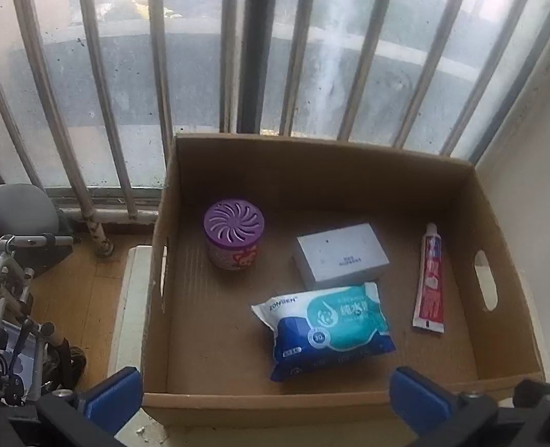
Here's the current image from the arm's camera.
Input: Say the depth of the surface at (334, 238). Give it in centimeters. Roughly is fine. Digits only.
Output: 40
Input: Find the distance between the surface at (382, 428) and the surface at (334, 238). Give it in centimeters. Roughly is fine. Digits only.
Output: 20
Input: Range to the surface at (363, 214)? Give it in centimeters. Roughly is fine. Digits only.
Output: 47
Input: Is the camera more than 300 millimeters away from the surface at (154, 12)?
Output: yes
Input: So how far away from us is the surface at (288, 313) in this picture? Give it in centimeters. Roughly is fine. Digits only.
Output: 33
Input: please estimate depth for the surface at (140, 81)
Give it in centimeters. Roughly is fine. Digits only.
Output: 69
